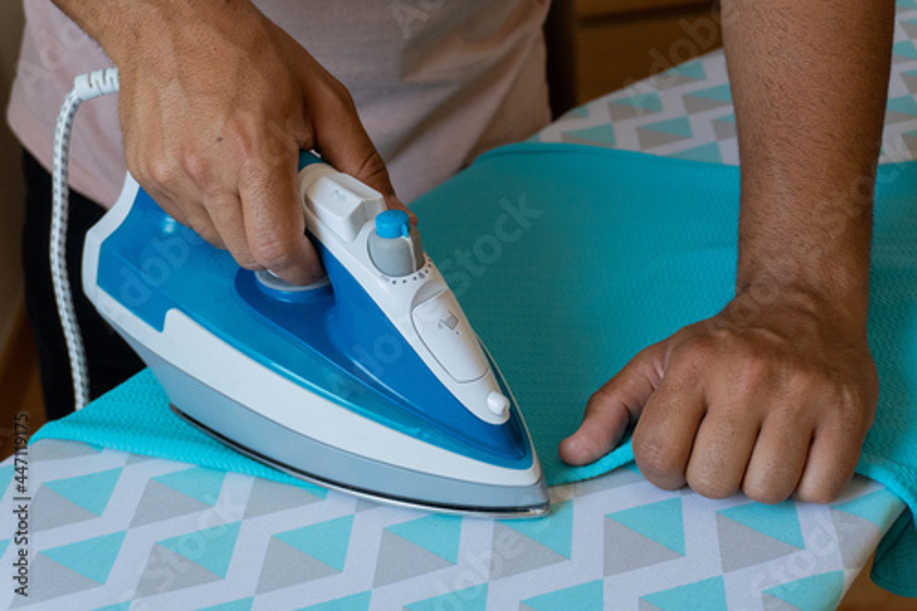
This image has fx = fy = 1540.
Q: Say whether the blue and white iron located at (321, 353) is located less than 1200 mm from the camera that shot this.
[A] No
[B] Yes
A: [B]
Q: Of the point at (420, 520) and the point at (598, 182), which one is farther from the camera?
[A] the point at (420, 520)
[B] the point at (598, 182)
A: [B]
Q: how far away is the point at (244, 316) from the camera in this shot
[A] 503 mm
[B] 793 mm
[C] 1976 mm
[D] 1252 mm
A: [B]
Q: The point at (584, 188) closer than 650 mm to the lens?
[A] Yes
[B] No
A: [B]
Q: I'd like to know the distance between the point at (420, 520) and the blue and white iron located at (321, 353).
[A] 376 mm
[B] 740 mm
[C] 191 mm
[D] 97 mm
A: [D]
